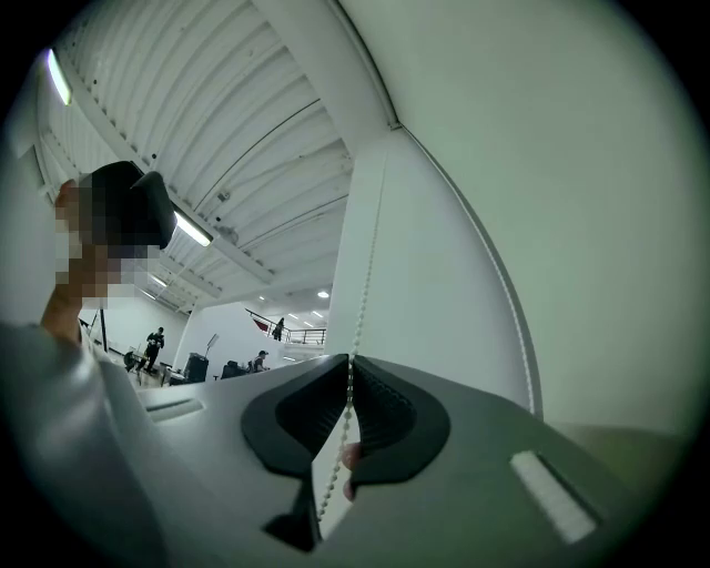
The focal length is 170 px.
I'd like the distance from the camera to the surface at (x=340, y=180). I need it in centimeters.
About 115.6cm.
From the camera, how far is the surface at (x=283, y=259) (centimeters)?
About 199.6cm.
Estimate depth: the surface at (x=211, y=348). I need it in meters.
About 3.264m.
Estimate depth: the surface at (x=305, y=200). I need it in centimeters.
About 131.5cm.
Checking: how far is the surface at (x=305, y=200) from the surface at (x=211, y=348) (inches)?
About 175.8in.
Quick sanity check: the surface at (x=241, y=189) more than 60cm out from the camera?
Yes.
